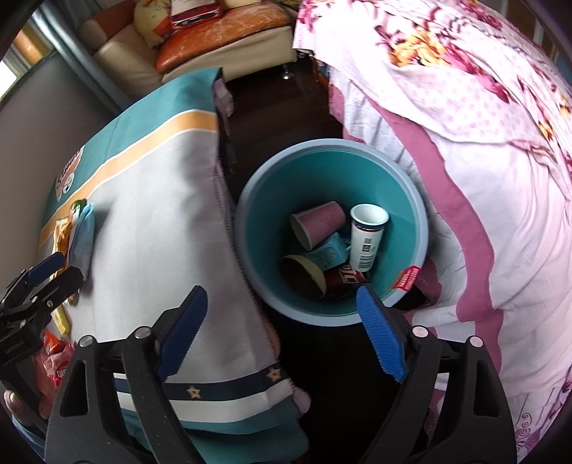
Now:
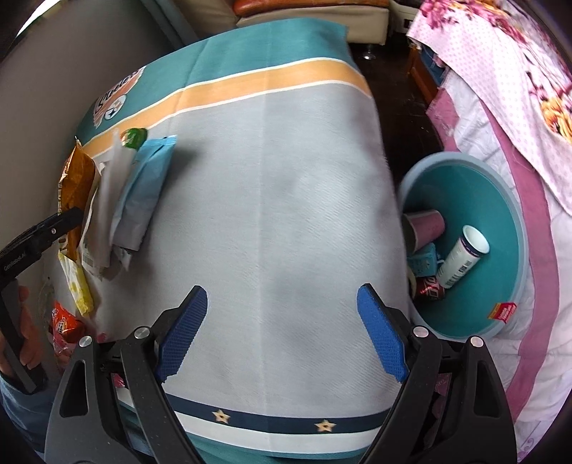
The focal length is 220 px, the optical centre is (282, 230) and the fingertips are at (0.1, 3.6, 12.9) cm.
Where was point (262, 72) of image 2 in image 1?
[143, 140]
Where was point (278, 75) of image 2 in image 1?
[151, 140]
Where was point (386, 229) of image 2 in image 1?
[203, 230]
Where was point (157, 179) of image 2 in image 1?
[89, 233]
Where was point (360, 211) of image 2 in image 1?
[180, 222]
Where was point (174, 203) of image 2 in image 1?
[100, 246]
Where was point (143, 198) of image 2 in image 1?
[83, 246]
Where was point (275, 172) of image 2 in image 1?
[142, 212]
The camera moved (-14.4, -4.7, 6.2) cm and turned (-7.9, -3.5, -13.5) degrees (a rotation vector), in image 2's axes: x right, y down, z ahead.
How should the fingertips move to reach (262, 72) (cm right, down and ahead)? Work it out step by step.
In image 1: (143, 140)
Lens distortion: too large to triangulate
Depth by eye ≈ 21.3 cm
Right of the camera ≈ -2.4 cm
Down from the camera ≈ -19.0 cm
From the fingertips = (right, down, depth) − fingertips = (-2.4, -19.0, 21.3) − (0.1, 3.6, 12.9) = (-2.5, -22.6, 8.4) cm
If I closed now, would that point be between the fingertips? no
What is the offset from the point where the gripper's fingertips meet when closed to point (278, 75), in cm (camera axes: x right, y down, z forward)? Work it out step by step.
In image 1: (151, 140)
Lens distortion: too large to triangulate
Depth by eye ≈ 20.6 cm
Right of the camera ≈ -0.4 cm
Down from the camera ≈ -17.7 cm
From the fingertips = (right, down, depth) − fingertips = (-0.4, -17.7, 20.6) − (0.1, 3.6, 12.9) = (-0.5, -21.3, 7.7) cm
If I closed now, would that point be between the fingertips? no
